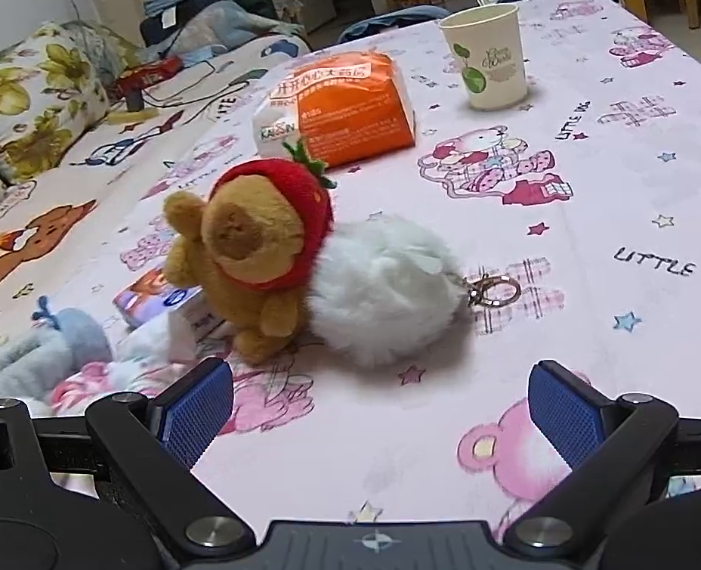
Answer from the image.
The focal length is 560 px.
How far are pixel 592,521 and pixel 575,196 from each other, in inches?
about 8.9 in

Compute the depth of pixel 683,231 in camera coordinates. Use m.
about 0.206 m

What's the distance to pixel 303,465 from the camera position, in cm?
about 17.9 cm

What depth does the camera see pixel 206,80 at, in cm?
about 135.5 cm

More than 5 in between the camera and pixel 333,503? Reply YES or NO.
YES

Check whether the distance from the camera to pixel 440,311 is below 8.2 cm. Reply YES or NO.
NO

